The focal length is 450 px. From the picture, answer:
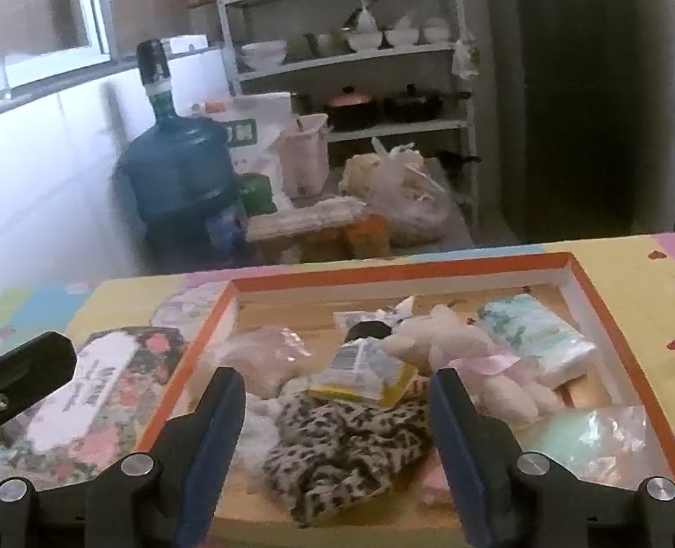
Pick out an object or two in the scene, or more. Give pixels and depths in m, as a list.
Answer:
- orange-rimmed tray (605, 336): 0.263 m

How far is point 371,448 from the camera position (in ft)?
0.659

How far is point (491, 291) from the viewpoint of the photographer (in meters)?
0.356

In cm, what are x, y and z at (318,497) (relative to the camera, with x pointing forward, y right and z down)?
(16.9, -0.8, 9.3)

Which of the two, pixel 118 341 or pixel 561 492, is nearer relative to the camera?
pixel 561 492

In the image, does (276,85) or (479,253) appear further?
(276,85)

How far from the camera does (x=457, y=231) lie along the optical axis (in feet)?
3.485

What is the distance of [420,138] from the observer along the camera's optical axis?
191.4 cm

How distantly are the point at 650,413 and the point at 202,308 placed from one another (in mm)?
378

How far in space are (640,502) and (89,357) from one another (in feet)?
1.022

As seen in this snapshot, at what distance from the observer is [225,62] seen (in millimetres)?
1692

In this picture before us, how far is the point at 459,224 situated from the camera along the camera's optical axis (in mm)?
1088

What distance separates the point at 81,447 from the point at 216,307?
17.2 centimetres

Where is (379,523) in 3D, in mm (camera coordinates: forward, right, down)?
(201, 21, 127)

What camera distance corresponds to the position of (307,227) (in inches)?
38.64

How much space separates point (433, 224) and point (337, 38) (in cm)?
117.4

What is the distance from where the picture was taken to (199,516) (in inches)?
2.97

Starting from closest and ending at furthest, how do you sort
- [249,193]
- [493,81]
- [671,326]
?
[671,326], [249,193], [493,81]
